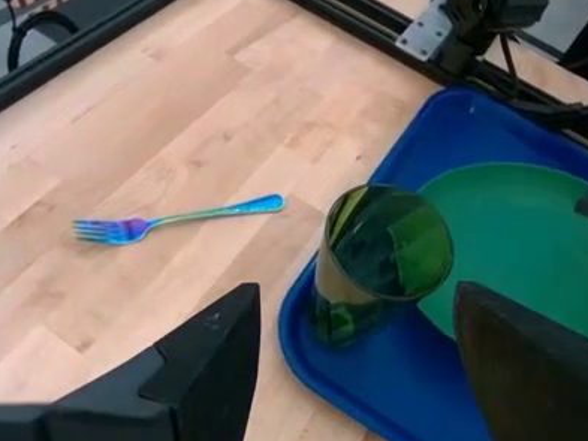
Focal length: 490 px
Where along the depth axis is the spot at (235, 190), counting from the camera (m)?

0.517 m.

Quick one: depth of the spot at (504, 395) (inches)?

3.2 in.

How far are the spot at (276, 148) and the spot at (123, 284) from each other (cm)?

22.4 cm.

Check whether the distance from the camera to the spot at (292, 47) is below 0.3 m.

No.

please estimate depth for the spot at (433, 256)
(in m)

0.338 m.

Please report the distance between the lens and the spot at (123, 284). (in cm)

44.3 cm.

